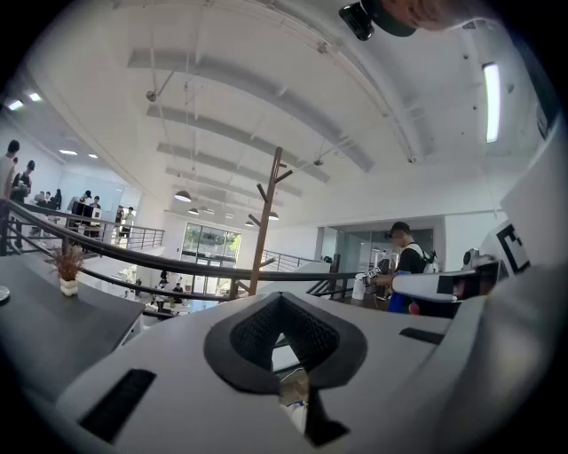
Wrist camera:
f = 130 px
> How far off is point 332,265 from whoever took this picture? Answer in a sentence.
Looking through the camera, point 332,265 is about 3.60 m away.
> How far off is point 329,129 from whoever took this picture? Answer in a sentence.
Looking through the camera, point 329,129 is about 2.31 m away.
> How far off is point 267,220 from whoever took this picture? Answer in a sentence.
Looking through the camera, point 267,220 is about 0.57 m away.
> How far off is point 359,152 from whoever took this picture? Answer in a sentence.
Looking through the camera, point 359,152 is about 2.68 m away.
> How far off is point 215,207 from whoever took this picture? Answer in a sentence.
Looking through the camera, point 215,207 is about 6.03 m away.
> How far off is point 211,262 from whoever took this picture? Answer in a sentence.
Looking through the camera, point 211,262 is about 5.77 m away.
